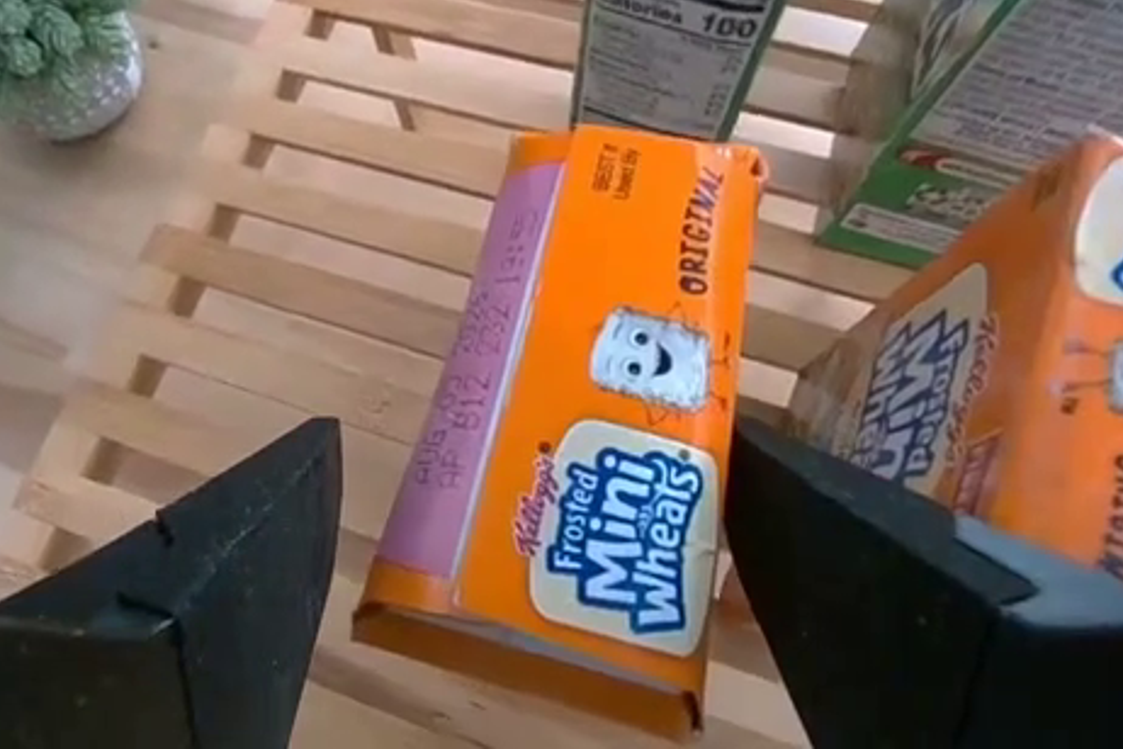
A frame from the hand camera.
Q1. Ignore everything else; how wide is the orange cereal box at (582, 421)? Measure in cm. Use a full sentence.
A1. The physical width of the orange cereal box at (582, 421) comes out to 3.7 cm.

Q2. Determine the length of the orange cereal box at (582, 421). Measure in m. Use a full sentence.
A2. The overall length of the orange cereal box at (582, 421) works out to 0.074 m.

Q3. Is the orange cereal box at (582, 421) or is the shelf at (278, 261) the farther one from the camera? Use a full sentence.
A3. In terms of distance to the camera, between the orange cereal box at (582, 421) and the shelf at (278, 261) the larger belongs to the shelf.

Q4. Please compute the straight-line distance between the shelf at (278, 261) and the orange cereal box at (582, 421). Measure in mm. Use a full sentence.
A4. Taking depth into account, the shelf at (278, 261) and the orange cereal box at (582, 421) are 170 mm apart.

